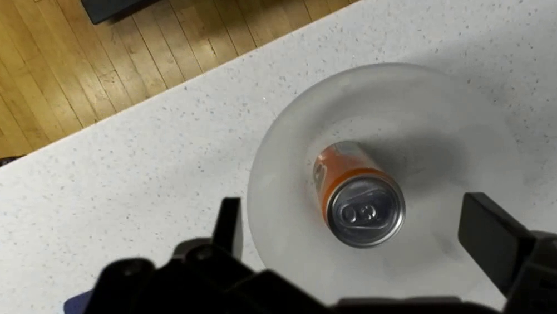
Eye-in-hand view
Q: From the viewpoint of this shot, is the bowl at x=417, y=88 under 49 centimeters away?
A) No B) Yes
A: B
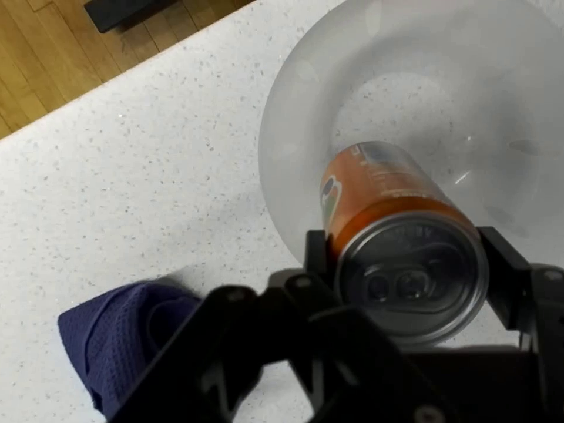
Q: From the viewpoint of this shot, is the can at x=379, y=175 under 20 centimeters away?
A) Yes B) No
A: A
